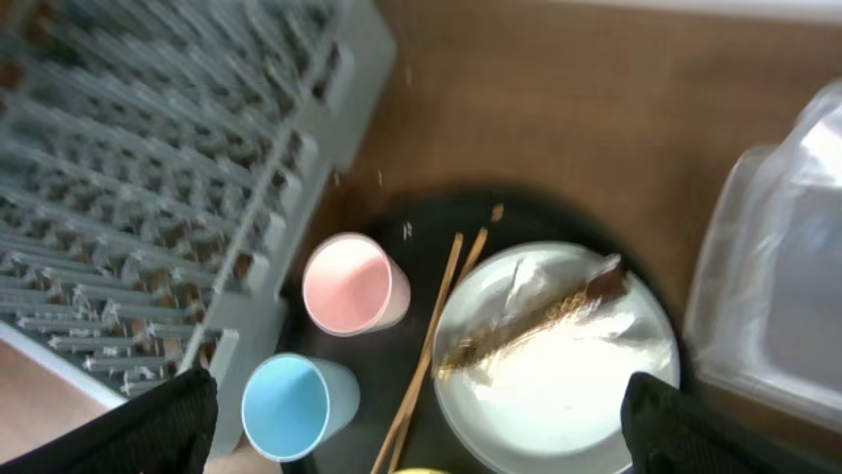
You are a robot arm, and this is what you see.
1. In tool terms, how much left/right and up/down until the tool tip points at the pale plate near (540,439)?
A) 9.8 cm right; 21.9 cm up
B) 9.8 cm left; 21.9 cm down
C) 9.8 cm right; 21.9 cm down
D) 9.8 cm left; 21.9 cm up
C) 9.8 cm right; 21.9 cm down
2. State the distance between the gripper fingertips and the pink cup near (355,281).
A) 27.9 cm
B) 41.3 cm
C) 61.1 cm
A) 27.9 cm
3. The blue cup near (303,389), relative to the gripper: left side or right side?
A) right
B) left
B) left
4. Robot self-check: advance 13 cm in gripper direction; still short of the blue cup near (303,389)?
A) No
B) Yes
B) Yes
5. how far ahead along the gripper direction is the pale plate near (540,439)
A) 3.6 cm
B) 17.2 cm
C) 7.9 cm
D) 37.7 cm
B) 17.2 cm
